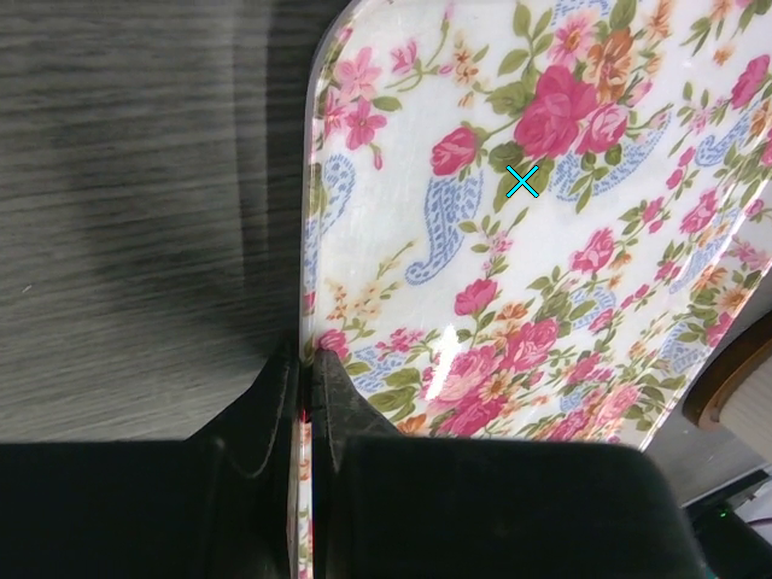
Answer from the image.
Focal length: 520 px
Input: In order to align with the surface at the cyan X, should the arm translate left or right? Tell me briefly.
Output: Right!
